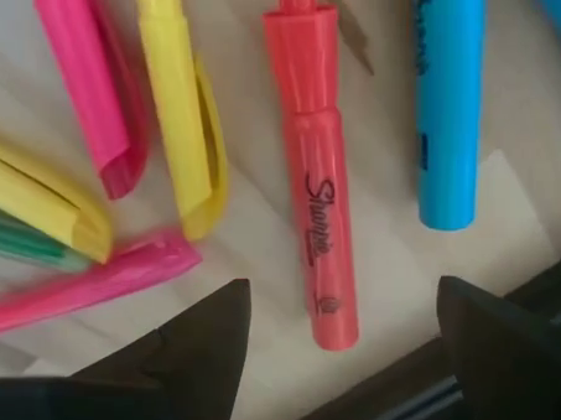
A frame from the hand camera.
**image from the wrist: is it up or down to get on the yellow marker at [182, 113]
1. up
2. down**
1

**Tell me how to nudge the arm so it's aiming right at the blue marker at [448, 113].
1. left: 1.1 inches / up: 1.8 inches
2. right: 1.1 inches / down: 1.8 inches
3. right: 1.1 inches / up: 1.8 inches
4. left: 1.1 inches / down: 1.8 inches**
3

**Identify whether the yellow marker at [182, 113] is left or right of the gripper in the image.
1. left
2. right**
1

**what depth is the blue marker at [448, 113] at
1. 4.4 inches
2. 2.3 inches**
1

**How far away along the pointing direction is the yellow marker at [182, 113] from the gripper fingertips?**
0.5 inches.

